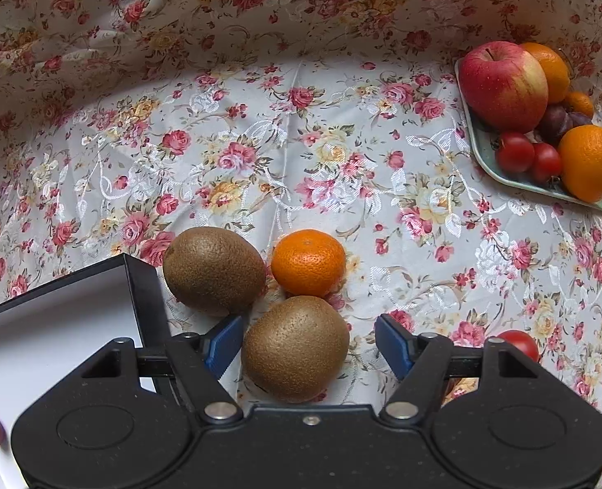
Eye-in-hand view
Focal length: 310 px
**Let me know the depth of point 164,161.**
~0.208 m

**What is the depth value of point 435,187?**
~0.197 m

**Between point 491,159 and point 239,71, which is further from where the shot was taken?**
point 239,71

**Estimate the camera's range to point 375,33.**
~0.222 m

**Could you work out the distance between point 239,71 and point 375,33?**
~0.125 m

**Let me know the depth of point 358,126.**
~0.212 m

